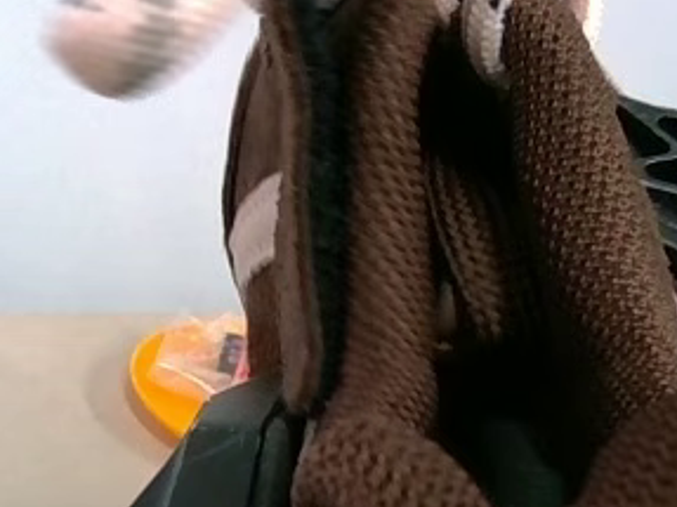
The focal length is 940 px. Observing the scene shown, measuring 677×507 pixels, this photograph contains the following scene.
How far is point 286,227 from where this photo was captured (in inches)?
3.00

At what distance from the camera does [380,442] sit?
0.060m

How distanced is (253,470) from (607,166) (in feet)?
0.123

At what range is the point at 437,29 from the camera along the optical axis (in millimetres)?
83

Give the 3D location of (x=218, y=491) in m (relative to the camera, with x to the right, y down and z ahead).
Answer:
(-0.009, 0.018, 0.069)

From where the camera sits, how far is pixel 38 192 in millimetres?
648

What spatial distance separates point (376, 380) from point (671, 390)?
0.071 feet

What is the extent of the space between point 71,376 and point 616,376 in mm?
529

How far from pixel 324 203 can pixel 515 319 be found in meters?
0.018

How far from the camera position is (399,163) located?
7.7cm

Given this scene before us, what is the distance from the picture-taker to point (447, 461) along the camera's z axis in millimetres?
60

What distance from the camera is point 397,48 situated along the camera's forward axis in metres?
0.079

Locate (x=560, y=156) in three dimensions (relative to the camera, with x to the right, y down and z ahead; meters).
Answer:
(0.018, -0.008, 0.077)

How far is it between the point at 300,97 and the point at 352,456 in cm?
3.2

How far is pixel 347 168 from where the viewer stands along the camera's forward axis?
0.077 m

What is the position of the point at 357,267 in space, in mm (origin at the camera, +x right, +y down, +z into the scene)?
(2, 1, 74)

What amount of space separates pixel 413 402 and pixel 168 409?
18.06 inches

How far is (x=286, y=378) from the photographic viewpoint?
0.245 feet

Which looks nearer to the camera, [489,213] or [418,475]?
[418,475]
